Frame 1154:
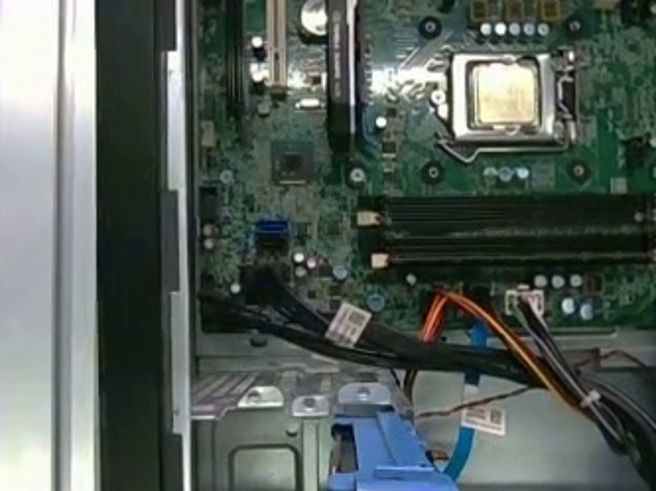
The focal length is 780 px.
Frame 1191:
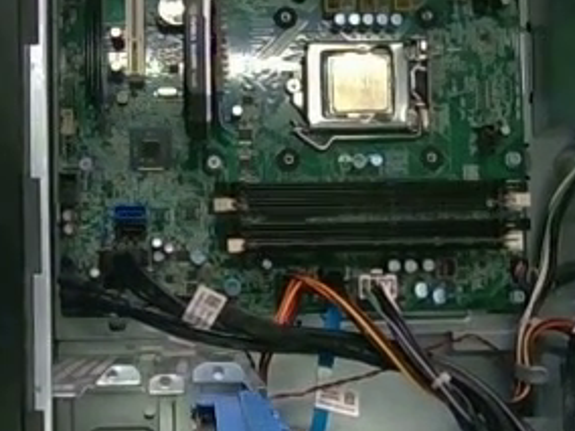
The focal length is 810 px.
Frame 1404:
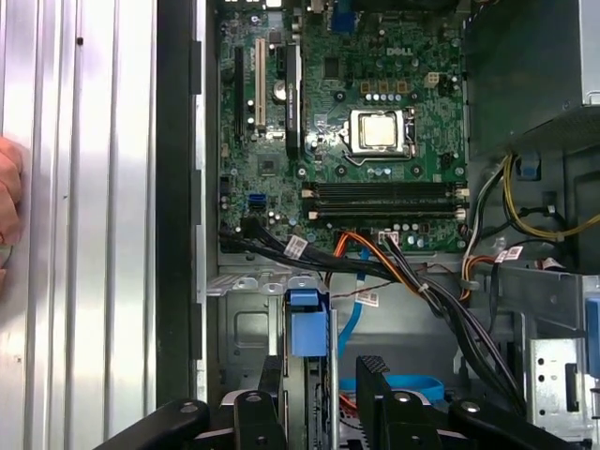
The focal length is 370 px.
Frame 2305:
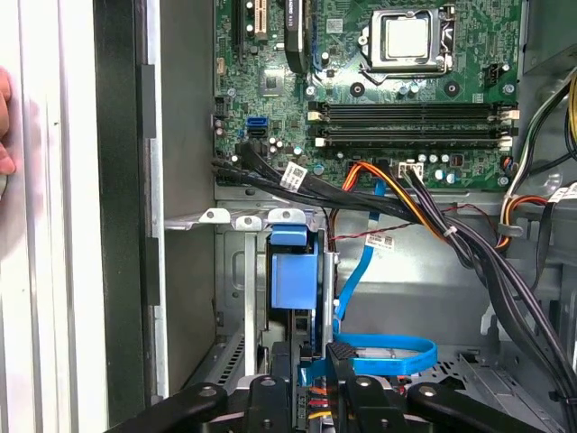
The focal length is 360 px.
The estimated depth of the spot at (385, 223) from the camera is 0.271 m.
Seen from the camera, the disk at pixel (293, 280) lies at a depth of 0.171 m.
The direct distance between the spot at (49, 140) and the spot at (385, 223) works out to 0.329 m.
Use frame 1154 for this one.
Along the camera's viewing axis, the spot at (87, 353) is 0.414 m out.
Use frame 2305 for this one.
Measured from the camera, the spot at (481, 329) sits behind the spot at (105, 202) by 0.103 m.
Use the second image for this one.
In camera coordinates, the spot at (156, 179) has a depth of 0.418 m.
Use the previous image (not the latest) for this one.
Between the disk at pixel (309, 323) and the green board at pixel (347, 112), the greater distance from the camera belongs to the green board.
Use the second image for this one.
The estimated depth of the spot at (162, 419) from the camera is 0.423 m.
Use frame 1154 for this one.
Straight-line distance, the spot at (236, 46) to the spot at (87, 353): 0.179 m.
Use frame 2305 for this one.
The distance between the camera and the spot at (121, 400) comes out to 0.167 m.
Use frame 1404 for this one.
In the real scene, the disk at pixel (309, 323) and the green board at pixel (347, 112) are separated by 0.233 m, point to point.
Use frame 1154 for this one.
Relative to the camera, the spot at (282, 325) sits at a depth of 0.348 m.
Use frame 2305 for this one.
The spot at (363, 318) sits 0.334 m from the camera.
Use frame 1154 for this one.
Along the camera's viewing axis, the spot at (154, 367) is 0.240 m out.
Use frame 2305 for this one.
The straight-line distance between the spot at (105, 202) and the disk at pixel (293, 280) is 0.093 m.
